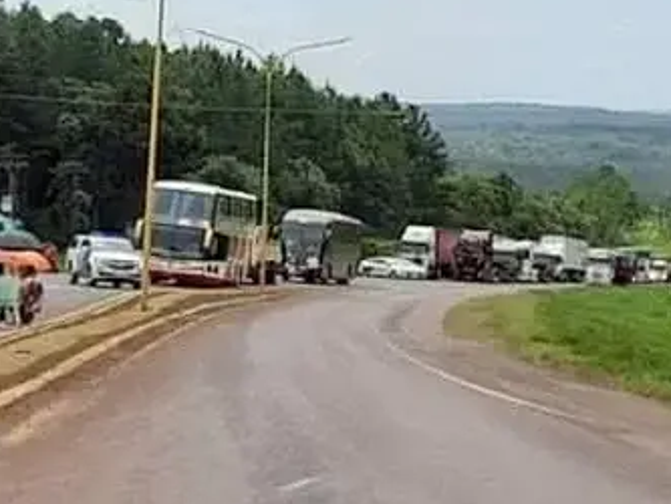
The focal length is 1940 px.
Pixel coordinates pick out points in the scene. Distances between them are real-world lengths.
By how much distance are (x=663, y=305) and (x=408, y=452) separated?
55412 mm

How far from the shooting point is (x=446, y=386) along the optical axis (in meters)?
26.1

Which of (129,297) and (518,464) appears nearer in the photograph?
(518,464)

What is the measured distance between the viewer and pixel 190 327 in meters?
38.0

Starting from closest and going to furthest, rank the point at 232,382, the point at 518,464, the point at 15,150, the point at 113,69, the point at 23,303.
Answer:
the point at 518,464 → the point at 232,382 → the point at 23,303 → the point at 15,150 → the point at 113,69

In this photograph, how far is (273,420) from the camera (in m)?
19.1

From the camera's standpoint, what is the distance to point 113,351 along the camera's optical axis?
92.8 feet

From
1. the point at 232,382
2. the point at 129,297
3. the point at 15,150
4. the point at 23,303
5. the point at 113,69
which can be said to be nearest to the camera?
the point at 232,382

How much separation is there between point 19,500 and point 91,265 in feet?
139

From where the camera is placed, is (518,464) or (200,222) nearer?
(518,464)

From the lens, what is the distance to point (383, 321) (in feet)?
153

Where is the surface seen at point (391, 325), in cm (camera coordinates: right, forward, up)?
(130, 4490, -170)

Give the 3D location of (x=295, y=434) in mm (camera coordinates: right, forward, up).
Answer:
(-368, 17765, -1666)

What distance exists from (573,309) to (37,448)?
43973 millimetres

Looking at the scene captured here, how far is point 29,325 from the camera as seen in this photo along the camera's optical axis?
3240cm

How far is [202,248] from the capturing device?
6013cm

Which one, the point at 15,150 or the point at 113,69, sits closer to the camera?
the point at 15,150

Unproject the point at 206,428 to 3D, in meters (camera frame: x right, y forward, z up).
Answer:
(-1.19, 17.91, -1.62)

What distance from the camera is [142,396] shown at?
846 inches

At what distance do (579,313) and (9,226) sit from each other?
33164 mm

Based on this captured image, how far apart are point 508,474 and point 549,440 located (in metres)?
3.48

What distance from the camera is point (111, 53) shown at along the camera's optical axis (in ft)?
188

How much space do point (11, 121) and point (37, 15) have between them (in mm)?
4248
